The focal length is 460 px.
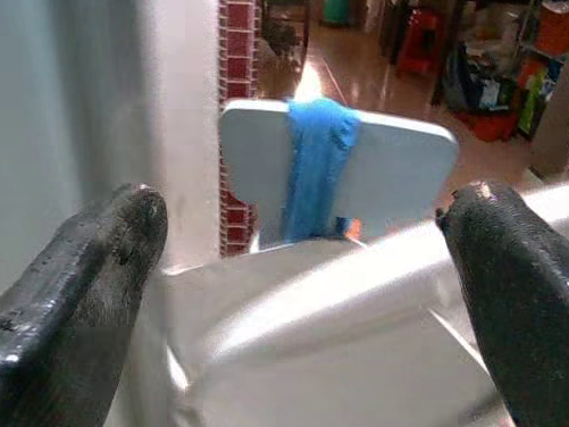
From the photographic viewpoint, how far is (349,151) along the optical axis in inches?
28.84

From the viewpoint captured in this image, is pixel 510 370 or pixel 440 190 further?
pixel 440 190

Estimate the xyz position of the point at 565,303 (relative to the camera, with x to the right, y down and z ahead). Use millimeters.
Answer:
(39, 13, 65)

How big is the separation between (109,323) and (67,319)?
12mm

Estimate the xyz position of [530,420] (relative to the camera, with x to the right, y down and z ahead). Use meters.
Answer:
(0.039, 0.033, 0.074)

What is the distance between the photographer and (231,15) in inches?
35.25

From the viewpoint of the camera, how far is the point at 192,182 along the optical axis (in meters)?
0.90

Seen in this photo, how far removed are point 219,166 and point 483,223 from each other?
2.810ft

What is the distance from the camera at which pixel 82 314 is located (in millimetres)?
64

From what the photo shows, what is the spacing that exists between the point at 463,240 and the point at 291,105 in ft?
2.24

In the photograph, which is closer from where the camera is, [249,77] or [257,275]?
[257,275]

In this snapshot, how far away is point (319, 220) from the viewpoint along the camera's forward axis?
80.4 cm

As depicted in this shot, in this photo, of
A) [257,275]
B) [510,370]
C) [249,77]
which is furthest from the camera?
[249,77]

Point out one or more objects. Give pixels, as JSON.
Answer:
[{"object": "white chair", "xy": [332, 302]}]

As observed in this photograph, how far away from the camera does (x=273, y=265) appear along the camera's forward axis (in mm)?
756

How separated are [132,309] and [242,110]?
696 millimetres

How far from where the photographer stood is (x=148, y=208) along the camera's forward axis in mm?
95

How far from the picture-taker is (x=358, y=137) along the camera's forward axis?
0.72 m
